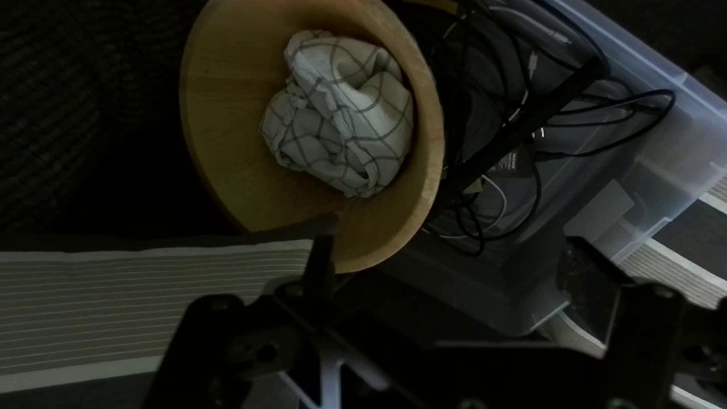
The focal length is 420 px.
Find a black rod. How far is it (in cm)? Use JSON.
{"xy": [522, 130], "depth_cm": 49.9}
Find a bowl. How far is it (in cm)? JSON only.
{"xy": [227, 125], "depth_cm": 50.5}
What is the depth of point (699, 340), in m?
0.111
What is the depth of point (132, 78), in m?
0.443
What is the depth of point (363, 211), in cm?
49.7
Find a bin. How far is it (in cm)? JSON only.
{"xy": [676, 142], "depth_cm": 51.4}
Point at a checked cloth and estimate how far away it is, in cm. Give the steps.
Location: (346, 114)
Edge pixels: (320, 180), (365, 42)
Apparent size = sqrt((365 - 320)**2 + (180 - 42)**2) = 145 px
True size ~ 16.6 cm
Distance from the camera = focal length * true size / apparent size = 420 * 16.6 / 145 = 48.1 cm
